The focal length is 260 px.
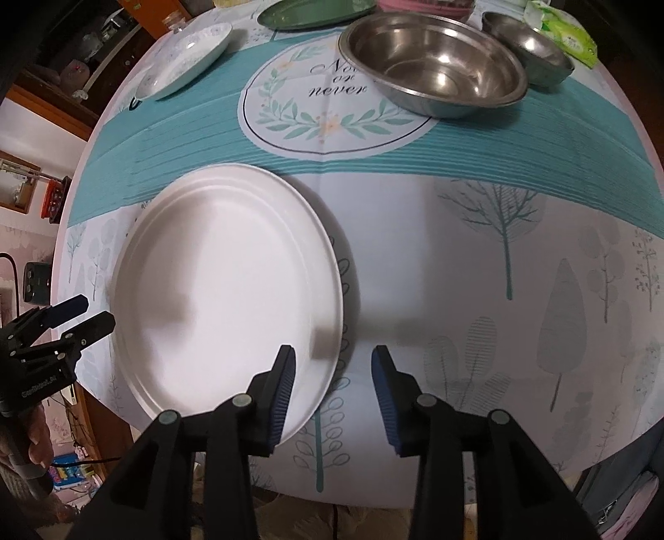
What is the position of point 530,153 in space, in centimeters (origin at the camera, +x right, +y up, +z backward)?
(16.4, 11.1, -14.1)

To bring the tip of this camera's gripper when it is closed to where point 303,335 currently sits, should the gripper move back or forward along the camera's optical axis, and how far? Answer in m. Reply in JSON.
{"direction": "forward", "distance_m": 0.028}

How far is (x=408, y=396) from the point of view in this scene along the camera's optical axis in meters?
0.079

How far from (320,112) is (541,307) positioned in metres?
0.227

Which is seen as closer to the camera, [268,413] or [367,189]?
[268,413]

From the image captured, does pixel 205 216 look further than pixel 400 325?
Yes

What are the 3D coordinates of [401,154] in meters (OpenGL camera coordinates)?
(0.049, 0.094, -0.160)

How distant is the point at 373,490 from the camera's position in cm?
14.2

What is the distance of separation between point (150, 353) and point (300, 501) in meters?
0.182

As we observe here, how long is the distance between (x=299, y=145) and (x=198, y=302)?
0.468 ft

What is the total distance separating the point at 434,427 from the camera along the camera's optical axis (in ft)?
0.202

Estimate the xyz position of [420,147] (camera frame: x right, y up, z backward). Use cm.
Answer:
(6.4, 10.1, -15.8)

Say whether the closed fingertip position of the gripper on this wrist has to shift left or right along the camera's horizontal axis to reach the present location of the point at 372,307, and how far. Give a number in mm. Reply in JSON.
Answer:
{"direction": "right", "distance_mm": 23}

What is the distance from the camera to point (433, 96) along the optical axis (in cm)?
11.1

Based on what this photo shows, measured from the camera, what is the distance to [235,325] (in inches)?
6.57

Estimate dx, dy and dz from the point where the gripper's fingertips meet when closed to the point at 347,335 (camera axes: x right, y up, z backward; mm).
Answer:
(8, 6, -27)

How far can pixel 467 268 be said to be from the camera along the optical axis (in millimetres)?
147

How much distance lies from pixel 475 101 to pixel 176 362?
289mm

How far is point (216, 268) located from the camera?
171 millimetres

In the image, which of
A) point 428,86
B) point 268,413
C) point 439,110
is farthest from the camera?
point 428,86

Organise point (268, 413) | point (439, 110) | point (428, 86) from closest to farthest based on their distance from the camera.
point (268, 413) → point (439, 110) → point (428, 86)

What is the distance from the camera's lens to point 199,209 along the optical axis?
0.176 metres

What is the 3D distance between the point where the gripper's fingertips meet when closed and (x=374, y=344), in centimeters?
3.4

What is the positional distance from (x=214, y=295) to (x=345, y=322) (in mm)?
96

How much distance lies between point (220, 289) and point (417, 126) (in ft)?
0.634

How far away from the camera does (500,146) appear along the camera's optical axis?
147 millimetres

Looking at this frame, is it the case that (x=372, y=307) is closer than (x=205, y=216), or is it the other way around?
(x=372, y=307)
